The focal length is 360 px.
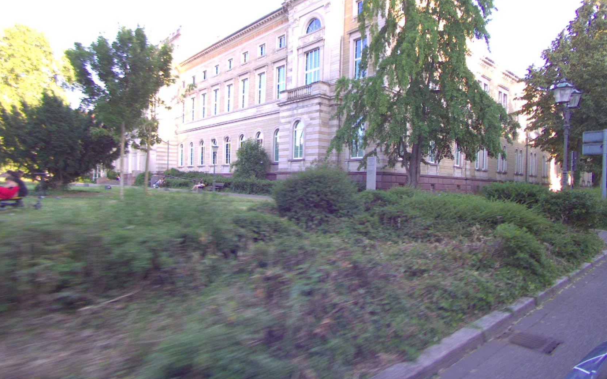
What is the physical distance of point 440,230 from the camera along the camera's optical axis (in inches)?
307

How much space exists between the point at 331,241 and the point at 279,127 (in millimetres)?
27967

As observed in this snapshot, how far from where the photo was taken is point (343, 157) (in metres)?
30.4

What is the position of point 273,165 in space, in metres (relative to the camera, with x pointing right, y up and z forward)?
(-3.07, 2.34, 37.40)

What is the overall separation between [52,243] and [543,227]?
8.34m

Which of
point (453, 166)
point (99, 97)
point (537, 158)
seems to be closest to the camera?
point (99, 97)

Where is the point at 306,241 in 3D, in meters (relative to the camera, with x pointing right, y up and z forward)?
(0.07, -1.01, 7.24)

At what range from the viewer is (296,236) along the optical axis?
6.38 meters

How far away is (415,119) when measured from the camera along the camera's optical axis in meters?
19.3

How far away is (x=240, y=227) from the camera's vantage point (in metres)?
5.26

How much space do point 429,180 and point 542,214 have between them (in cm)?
2508

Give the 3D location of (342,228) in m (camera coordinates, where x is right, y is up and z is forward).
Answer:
(0.80, -0.77, 7.56)

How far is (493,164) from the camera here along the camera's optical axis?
43476mm

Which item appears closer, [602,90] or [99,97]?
[99,97]

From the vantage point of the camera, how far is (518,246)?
517 centimetres

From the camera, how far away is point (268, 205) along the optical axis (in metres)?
8.16

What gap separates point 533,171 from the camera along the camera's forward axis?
5418 cm

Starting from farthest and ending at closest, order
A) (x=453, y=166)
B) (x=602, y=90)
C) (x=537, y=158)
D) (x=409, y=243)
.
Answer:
(x=537, y=158) > (x=453, y=166) > (x=602, y=90) > (x=409, y=243)

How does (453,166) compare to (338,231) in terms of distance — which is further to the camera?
(453,166)

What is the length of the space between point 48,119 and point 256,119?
2189 cm

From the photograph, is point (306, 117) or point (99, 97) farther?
point (306, 117)

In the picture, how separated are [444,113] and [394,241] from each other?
1518 centimetres

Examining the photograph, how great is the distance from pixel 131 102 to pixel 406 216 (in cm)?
1183
